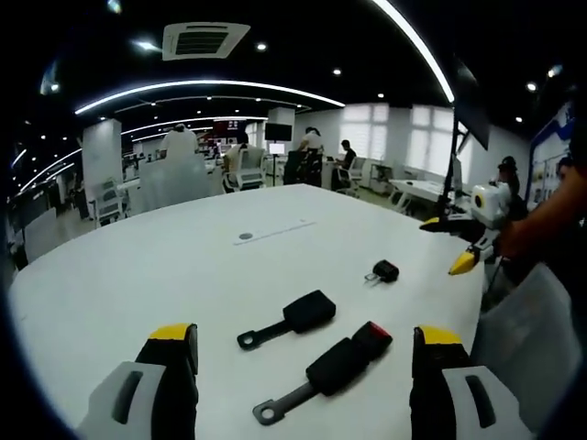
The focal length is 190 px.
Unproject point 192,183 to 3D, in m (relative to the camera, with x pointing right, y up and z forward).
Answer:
(-0.682, 0.320, 1.014)

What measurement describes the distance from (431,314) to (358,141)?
5.378 meters

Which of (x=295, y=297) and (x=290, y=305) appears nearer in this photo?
(x=290, y=305)

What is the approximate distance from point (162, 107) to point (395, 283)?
6.987m

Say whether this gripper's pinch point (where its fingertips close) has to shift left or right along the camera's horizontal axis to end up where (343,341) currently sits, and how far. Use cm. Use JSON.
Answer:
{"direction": "right", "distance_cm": 5.0}

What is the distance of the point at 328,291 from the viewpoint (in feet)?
1.210

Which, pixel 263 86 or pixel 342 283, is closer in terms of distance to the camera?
pixel 342 283

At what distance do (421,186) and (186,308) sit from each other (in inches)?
99.02

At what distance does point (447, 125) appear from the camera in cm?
285.3

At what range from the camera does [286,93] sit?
186.15 inches

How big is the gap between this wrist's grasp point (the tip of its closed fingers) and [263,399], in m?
0.160

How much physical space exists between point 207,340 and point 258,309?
106mm

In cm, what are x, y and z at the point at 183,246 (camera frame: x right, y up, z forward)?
(-35.4, -2.9, 49.5)

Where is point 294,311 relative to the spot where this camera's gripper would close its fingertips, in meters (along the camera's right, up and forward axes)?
(-0.017, -0.059, 0.173)

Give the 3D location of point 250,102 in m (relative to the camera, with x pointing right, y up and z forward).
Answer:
(-1.804, 4.572, 5.289)

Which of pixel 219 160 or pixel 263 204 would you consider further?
pixel 219 160

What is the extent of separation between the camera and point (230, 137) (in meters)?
3.105

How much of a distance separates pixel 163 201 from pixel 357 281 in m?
1.116

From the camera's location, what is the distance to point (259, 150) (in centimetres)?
276.8

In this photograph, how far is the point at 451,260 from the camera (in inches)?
18.73

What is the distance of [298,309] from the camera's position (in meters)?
0.290

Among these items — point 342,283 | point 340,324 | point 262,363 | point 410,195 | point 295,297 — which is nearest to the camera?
point 262,363

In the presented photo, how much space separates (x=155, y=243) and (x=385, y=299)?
0.663m

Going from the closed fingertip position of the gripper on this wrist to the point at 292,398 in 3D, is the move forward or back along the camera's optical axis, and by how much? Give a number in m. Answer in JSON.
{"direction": "forward", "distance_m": 0.059}

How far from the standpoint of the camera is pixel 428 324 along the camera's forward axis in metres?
0.275

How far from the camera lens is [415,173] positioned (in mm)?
3770

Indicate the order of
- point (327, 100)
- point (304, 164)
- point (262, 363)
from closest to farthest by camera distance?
point (262, 363), point (304, 164), point (327, 100)
